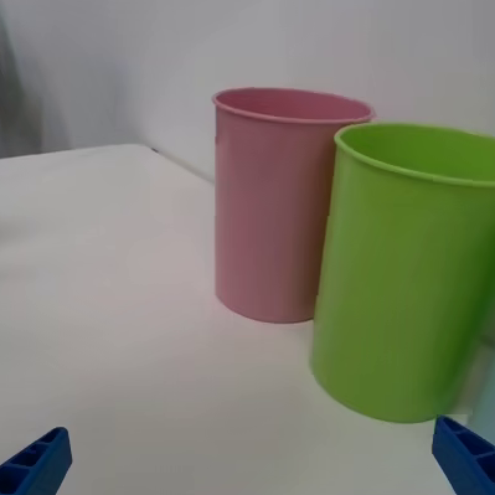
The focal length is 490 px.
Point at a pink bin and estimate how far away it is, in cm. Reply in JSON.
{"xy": [280, 206], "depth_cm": 47.9}
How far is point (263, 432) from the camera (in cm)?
41.7
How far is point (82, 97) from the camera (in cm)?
137.2
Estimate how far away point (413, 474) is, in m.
0.388
